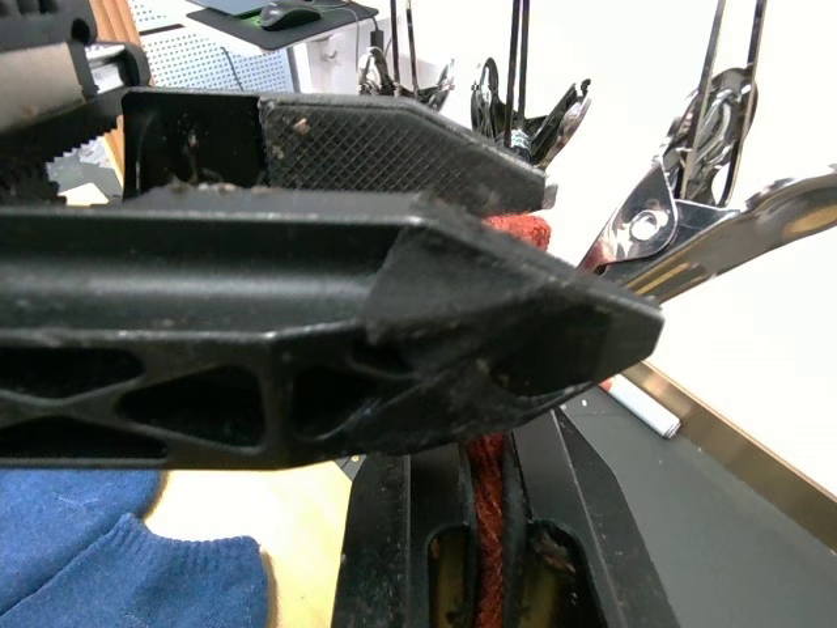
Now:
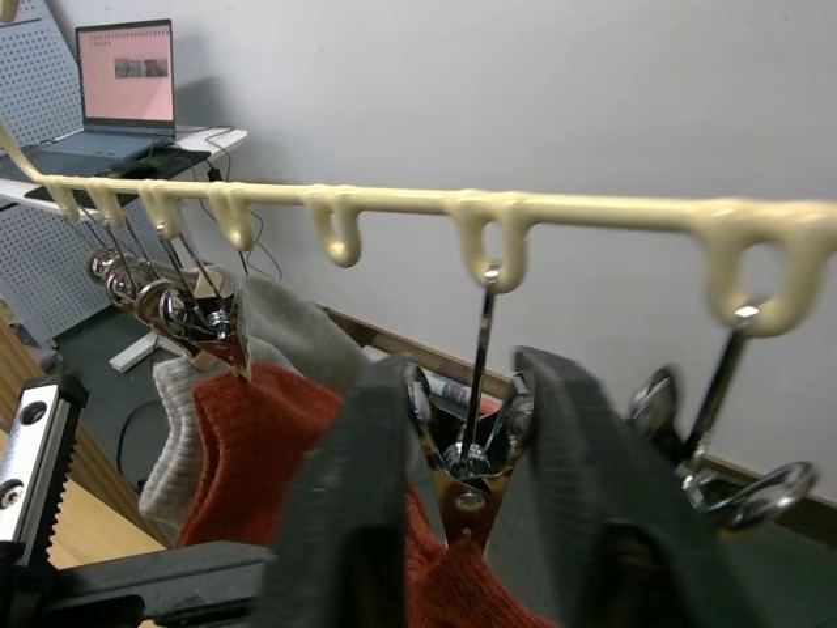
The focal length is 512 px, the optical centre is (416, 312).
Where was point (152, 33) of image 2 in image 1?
out of view
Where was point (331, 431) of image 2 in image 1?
on the gripper
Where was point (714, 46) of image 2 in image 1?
out of view
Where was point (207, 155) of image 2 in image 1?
[375, 12]
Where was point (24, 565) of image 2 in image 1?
moved
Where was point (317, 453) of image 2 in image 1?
on the gripper
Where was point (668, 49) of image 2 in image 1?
out of view
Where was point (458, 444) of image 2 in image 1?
on the gripper
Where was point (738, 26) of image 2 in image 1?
out of view
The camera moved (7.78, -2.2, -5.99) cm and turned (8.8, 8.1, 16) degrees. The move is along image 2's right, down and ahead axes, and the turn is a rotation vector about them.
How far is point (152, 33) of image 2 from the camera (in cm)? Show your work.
Same point in image 1: out of view, so can't triangulate
Depth by eye ≈ 104.3 cm
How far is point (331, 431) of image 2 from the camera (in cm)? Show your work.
Same point in image 1: it moves with the camera, so can't triangulate
Depth by eye ≈ 7.6 cm
